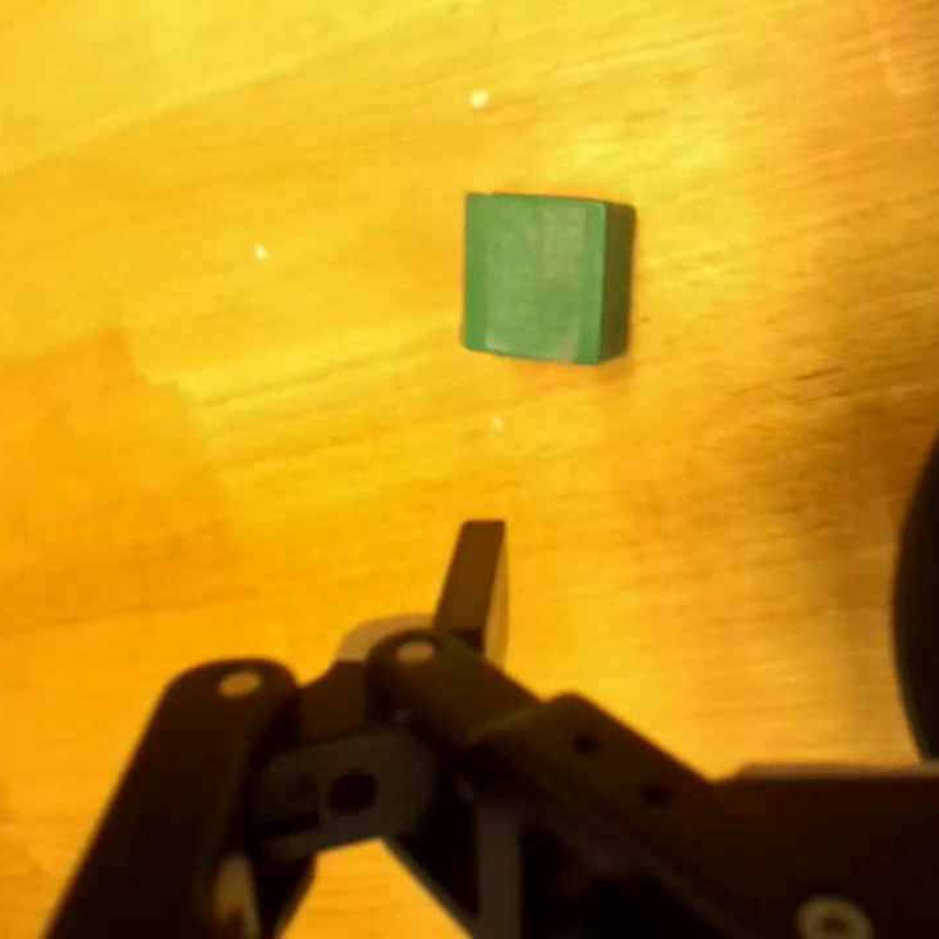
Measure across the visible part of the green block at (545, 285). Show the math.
Actual span ≈ 3.9 cm
Opposite edges: (541, 358), (551, 197)
Span in the image = √((551 − 541)² + (358 − 197)²) = 161 px
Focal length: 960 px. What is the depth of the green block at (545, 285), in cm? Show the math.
Distance from the camera = focal length × actual span ÷ span in the image = 960 × 3.9 ÷ 161 = 23.3 cm
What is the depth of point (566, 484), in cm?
27.8
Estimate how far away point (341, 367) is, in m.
0.291
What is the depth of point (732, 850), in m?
0.074
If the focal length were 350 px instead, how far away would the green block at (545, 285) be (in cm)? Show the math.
Distance from the camera = focal length × actual span ÷ span in the image = 350 × 3.9 ÷ 161 = 8.5 cm
